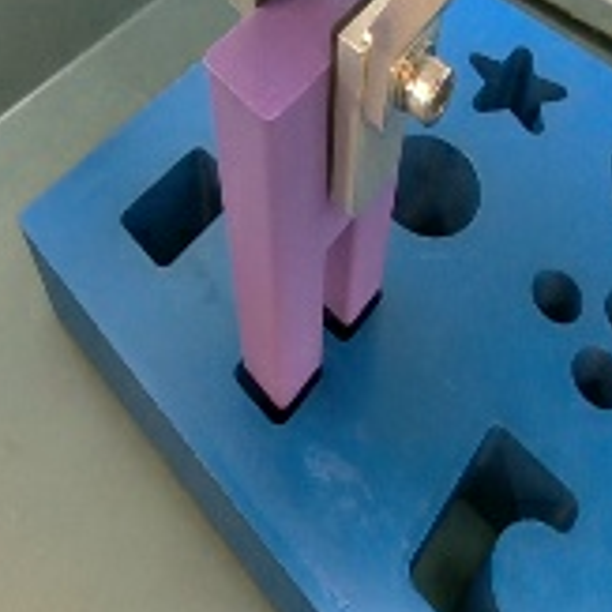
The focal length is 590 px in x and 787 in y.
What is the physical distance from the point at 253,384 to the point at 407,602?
0.074 meters

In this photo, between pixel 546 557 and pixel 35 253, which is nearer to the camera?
pixel 546 557

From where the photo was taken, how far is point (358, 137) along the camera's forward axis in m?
0.129

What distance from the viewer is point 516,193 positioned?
0.236 meters

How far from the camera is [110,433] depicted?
240mm

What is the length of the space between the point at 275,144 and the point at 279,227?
0.072 ft

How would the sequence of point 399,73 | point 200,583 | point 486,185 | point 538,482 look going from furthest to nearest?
point 486,185 → point 200,583 → point 538,482 → point 399,73

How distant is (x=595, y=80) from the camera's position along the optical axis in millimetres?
267

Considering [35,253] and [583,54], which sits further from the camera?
[583,54]

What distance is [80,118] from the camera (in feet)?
1.043

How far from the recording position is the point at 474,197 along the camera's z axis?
24.2cm

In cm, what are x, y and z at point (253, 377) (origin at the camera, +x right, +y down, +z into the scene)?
(-1.8, 1.8, 20.6)

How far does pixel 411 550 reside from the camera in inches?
6.92

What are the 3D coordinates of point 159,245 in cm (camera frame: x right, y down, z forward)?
(-6.3, -2.0, 25.0)

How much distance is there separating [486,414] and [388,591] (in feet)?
0.180

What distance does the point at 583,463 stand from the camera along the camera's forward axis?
189 mm

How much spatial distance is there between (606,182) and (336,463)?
0.147 meters

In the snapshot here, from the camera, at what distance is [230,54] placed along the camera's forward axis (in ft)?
0.402

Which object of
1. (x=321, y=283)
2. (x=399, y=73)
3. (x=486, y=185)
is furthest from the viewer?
(x=486, y=185)

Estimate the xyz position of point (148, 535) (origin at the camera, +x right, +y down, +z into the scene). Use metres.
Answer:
(-0.060, 0.065, 0.224)

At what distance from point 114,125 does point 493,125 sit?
0.650 ft

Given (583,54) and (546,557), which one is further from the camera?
(583,54)

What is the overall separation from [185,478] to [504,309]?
0.410 ft
